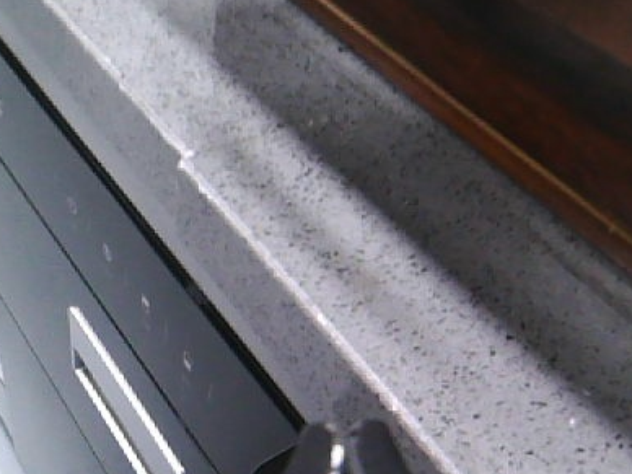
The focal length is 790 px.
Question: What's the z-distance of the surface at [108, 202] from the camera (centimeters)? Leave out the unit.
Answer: 44.5

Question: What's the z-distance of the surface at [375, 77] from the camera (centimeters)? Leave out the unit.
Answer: 39.2

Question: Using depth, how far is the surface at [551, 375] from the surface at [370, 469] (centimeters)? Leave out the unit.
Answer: 18.4

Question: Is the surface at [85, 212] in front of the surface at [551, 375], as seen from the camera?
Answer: No.

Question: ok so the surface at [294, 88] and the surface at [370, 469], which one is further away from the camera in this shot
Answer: surface at [294, 88]

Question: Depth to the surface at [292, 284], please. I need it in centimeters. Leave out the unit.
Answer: 28.0

